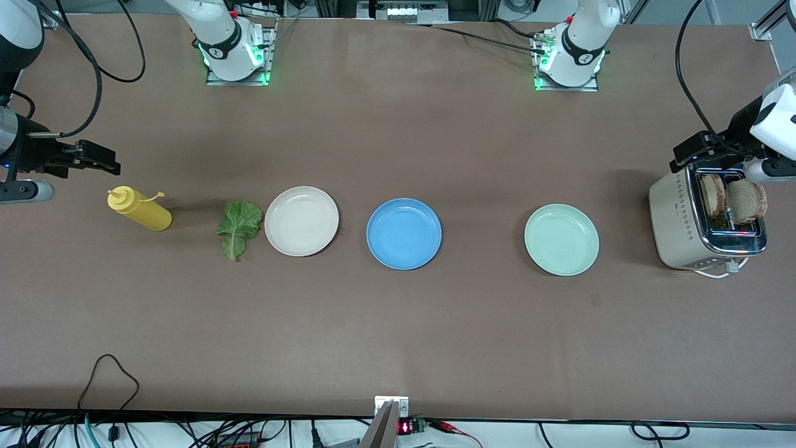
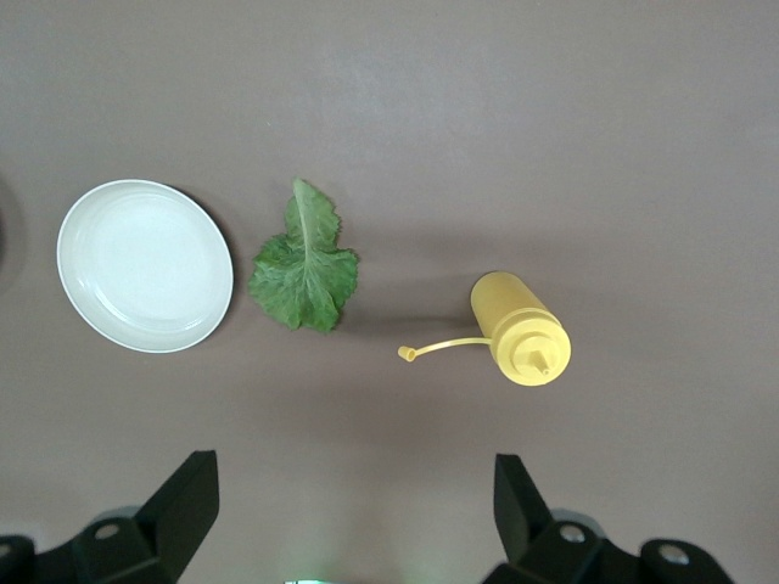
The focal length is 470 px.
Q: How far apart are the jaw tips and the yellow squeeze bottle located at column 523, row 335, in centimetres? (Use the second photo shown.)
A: 25.1 cm
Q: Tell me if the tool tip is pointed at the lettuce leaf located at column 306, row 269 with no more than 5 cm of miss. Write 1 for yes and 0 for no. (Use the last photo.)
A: 0
